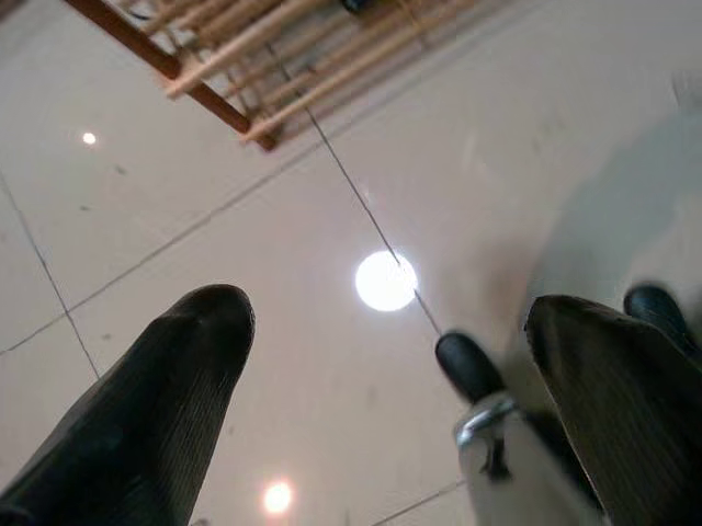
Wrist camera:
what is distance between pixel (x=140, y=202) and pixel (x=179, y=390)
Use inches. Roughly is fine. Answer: 33 in or so.
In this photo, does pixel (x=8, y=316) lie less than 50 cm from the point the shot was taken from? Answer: no
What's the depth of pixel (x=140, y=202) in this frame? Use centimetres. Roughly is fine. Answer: It's about 82 cm away.
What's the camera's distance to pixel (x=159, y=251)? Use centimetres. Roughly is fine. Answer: Pixel (x=159, y=251) sits about 81 cm away.
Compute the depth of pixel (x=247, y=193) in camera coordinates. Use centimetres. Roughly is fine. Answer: Depth: 76 cm.
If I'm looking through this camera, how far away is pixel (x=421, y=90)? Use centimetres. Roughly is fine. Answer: Pixel (x=421, y=90) sits about 69 cm away.
